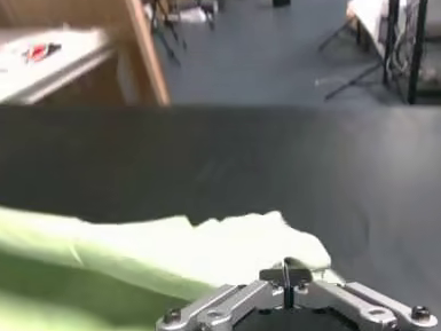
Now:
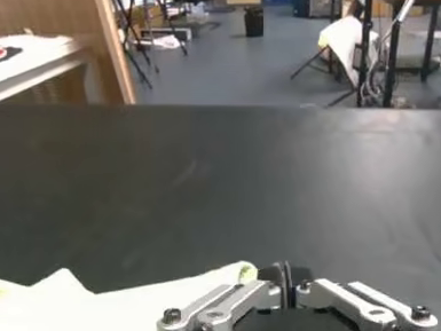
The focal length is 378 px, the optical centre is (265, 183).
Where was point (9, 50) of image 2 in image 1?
[50, 47]
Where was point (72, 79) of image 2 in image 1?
[106, 69]
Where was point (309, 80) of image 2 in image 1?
[337, 52]
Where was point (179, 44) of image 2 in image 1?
[206, 16]
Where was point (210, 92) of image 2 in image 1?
[237, 67]
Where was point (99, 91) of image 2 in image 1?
[130, 79]
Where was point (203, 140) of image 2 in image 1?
[220, 141]
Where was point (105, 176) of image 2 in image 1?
[138, 176]
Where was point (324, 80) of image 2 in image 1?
[352, 52]
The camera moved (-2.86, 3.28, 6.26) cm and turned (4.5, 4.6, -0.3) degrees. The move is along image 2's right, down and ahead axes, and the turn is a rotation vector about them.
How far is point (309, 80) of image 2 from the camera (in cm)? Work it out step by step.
In image 1: (337, 52)
Lens distortion: small
With the camera's turn undone = (337, 52) rotated by (-4.5, -4.6, 0.3) degrees = (305, 86)
Shift in y = 86 - 80 = 6 px, too small to triangulate
Depth ≈ 321.6 cm
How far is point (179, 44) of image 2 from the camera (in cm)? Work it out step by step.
In image 1: (206, 16)
Lens distortion: small
With the camera's turn undone = (206, 16) rotated by (-4.5, -4.6, 0.3) degrees = (178, 48)
Shift in y = 48 - 44 = 4 px, too small to triangulate
Depth ≈ 449.6 cm
